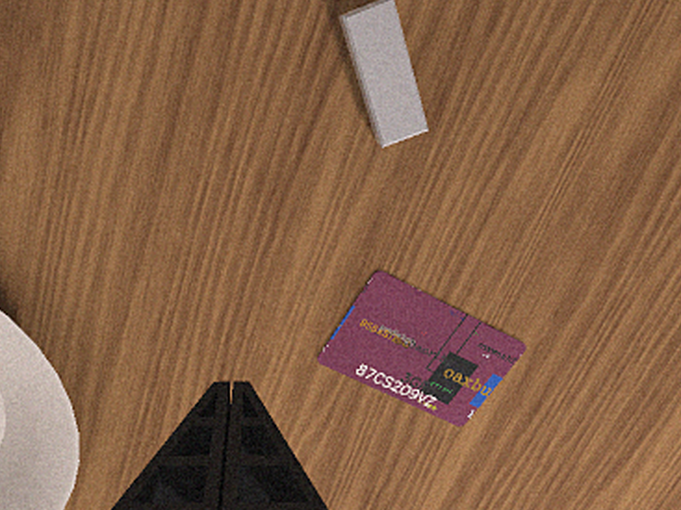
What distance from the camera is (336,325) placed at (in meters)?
0.260

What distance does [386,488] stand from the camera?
0.997ft

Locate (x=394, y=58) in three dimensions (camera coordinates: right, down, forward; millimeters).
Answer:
(19, -71, 206)

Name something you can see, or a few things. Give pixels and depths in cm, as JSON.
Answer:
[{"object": "card", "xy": [420, 349], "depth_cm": 27.1}, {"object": "block", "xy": [385, 71], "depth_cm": 20.8}]

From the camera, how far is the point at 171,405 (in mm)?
264

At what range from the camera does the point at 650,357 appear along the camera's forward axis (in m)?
0.293

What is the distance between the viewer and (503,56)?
22.4 cm

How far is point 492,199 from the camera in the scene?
0.247 meters

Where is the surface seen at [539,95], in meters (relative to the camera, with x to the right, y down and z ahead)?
(0.077, -0.063, 0.233)

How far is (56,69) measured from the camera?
19.8 cm

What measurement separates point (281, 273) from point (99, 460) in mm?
136

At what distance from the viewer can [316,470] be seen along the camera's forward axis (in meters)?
0.292
